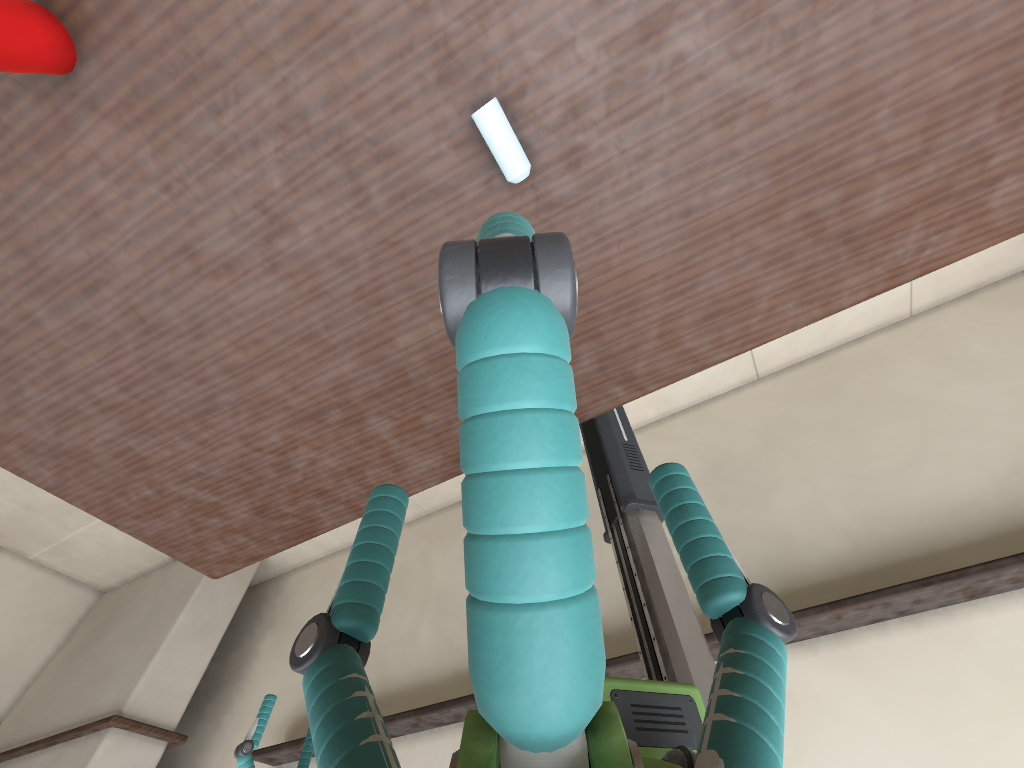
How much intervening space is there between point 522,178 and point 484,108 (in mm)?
88

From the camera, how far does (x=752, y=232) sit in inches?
23.88

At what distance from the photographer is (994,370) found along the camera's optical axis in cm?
135.2

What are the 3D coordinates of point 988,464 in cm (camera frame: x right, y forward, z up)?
(137.9, 118.2, -23.3)

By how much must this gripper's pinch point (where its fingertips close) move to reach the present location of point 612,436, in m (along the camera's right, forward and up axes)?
(0.270, 0.977, -0.130)

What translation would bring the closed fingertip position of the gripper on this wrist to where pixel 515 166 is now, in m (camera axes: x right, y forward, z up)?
(0.001, 0.384, 0.287)

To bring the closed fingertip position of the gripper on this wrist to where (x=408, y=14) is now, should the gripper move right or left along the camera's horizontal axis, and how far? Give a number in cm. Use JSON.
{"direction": "left", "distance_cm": 11.9}

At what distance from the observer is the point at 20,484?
2067mm

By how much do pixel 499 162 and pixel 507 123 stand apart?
1.70 inches

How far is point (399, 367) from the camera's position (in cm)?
72.6

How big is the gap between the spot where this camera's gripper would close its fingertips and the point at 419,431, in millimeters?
711

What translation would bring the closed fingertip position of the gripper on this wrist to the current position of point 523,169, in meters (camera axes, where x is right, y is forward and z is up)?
(0.011, 0.388, 0.285)

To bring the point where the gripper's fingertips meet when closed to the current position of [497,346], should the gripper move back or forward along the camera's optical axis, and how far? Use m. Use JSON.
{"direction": "back", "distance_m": 0.089}

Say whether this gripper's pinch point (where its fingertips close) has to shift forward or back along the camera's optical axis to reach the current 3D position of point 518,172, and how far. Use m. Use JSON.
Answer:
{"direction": "forward", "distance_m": 0.388}

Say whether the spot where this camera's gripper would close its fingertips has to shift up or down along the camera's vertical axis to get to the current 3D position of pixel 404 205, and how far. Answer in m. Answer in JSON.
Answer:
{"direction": "up", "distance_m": 0.262}

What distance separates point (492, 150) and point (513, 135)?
31mm

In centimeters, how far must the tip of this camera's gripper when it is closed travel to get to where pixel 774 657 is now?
8.5

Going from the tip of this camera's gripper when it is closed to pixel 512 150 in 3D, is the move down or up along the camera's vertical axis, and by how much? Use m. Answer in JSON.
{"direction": "up", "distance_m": 0.302}

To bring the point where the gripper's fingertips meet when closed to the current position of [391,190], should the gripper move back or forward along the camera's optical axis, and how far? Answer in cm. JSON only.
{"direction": "forward", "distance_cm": 42.9}

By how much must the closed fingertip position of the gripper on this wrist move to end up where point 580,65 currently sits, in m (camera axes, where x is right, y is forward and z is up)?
(0.079, 0.356, 0.393)
